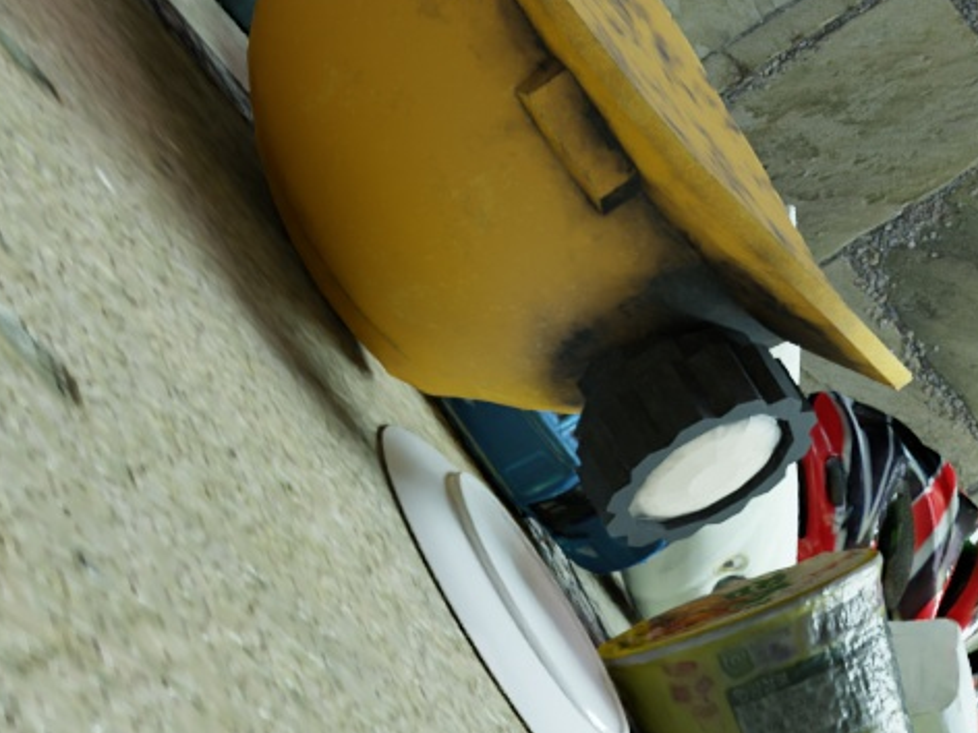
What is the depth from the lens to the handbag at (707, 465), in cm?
78.9
